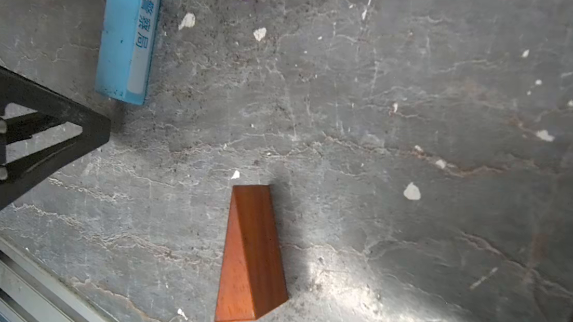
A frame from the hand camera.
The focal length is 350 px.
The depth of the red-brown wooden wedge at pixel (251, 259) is 16.4 cm.
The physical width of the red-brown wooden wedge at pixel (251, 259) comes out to 3.1 cm.
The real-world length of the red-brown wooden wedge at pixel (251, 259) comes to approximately 6.4 cm.
